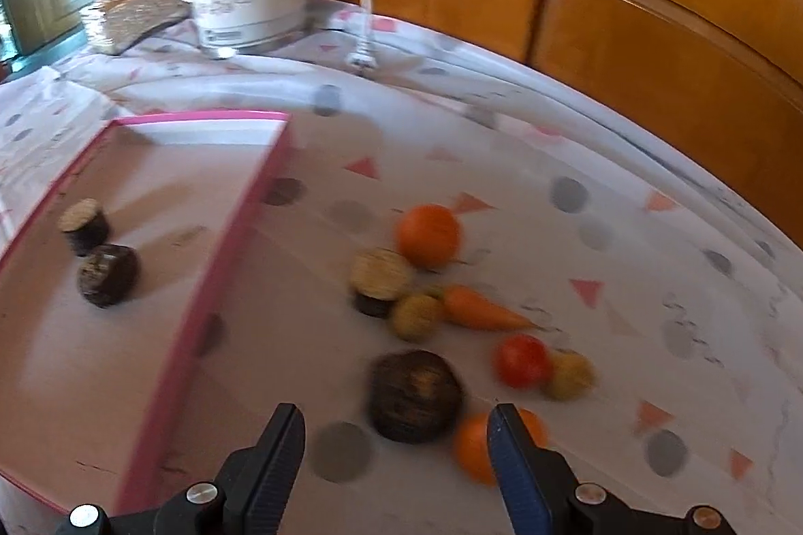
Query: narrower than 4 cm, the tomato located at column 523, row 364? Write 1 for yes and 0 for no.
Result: 1
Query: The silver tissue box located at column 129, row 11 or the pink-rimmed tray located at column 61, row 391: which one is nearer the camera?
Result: The pink-rimmed tray
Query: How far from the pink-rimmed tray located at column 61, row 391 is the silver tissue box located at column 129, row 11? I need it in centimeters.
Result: 63.7 cm
